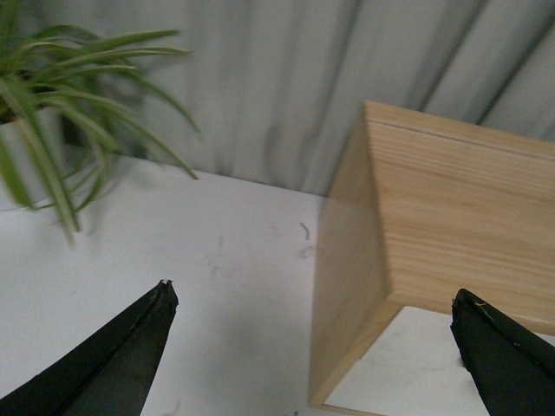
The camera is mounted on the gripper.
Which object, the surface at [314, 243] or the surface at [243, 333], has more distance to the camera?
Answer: the surface at [314, 243]
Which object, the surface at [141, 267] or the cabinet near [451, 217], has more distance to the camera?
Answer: the surface at [141, 267]
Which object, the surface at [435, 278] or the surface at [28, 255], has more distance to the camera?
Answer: the surface at [28, 255]
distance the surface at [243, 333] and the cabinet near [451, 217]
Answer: 25.5 centimetres
